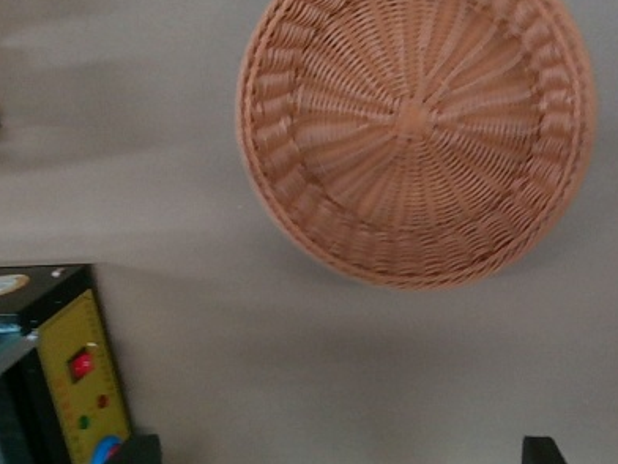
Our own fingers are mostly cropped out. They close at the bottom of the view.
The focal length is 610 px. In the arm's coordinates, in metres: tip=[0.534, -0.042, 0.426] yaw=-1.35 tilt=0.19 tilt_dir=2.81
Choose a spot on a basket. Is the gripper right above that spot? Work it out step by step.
Basket: at (415, 106)
Where the gripper would land: (420, 159)
Offset right in the picture ~ -0.005 m
Offset up in the picture ~ 0.048 m
Picture right, in the arm's axes = (cos(yaw), sin(yaw)) = (cos(-1.35), sin(-1.35)) = (0.219, -0.976)
Picture up, in the arm's axes = (-sin(yaw), cos(yaw)) = (0.976, 0.219)
Move = offset right * picture right + offset up * picture up = -0.005 * (0.219, -0.976) + 0.048 * (0.976, 0.219) = (0.046, 0.015) m
Goal = tip + move = (0.534, -0.042) + (0.046, 0.015) = (0.580, -0.027) m
Distance to move = sqrt(0.046**2 + 0.015**2) = 0.048 m
Lined up (within 0.02 m)? 0.048 >= 0.02, so no
